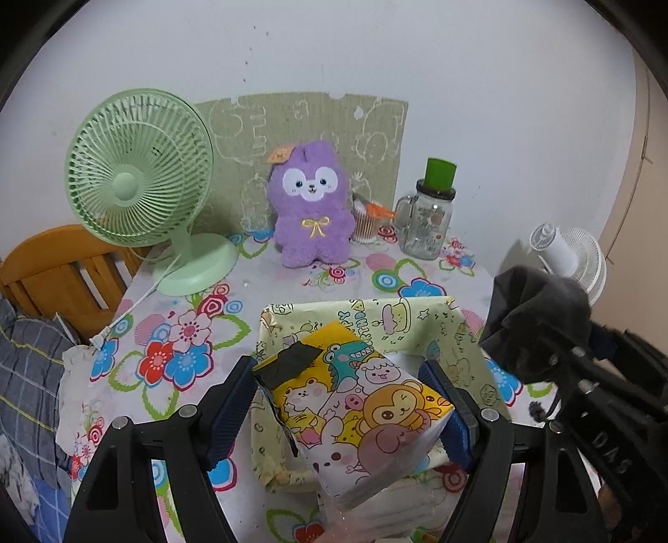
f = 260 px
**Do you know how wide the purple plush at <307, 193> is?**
0.120 m

